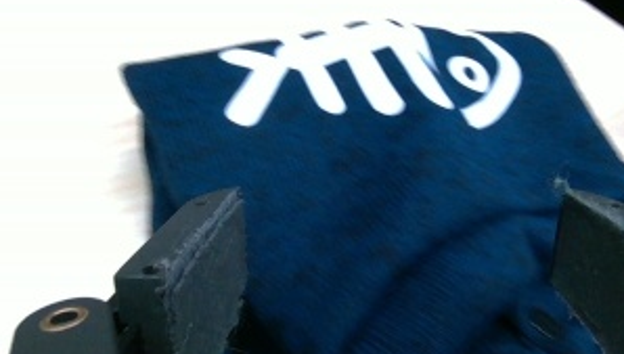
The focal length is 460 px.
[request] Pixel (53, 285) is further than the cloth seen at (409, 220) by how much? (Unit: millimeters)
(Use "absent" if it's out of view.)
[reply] Around 32 millimeters.
